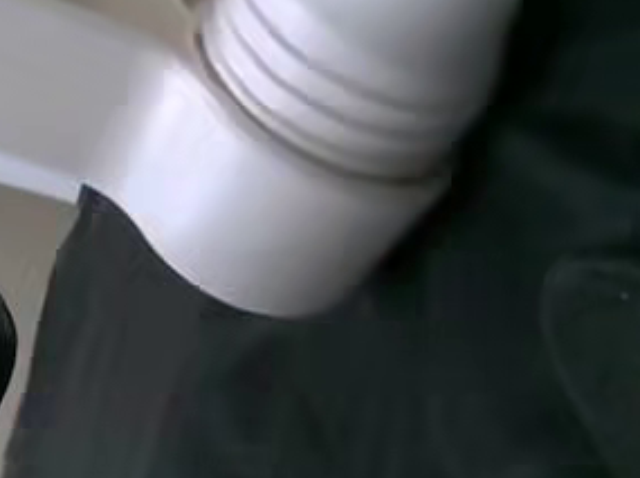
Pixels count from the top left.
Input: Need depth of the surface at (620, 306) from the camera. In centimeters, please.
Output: I'd estimate 9.2 centimeters.
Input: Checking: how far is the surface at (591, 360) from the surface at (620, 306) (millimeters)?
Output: I get 7 millimeters.
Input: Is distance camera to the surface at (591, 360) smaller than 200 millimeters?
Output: yes
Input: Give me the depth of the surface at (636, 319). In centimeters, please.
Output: The surface at (636, 319) sits about 8.9 centimeters away.
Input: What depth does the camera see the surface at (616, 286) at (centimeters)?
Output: Estimated at 9.4 centimeters.
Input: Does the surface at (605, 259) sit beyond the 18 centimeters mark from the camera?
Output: no
